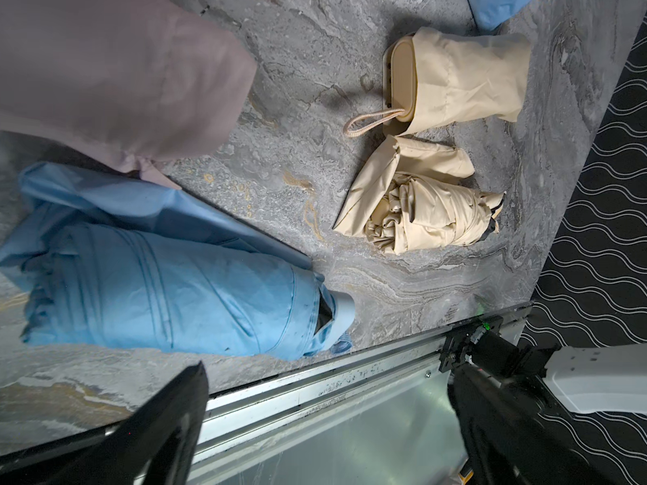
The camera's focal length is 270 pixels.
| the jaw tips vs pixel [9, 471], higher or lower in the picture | higher |
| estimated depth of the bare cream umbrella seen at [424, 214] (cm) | 21.2 |
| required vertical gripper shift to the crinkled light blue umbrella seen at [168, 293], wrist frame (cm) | up 0.5 |
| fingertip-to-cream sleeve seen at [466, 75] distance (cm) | 22.3 |
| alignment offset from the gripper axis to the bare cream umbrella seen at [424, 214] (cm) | right 7.2, up 0.3 |
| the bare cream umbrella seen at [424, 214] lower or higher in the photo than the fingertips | higher |
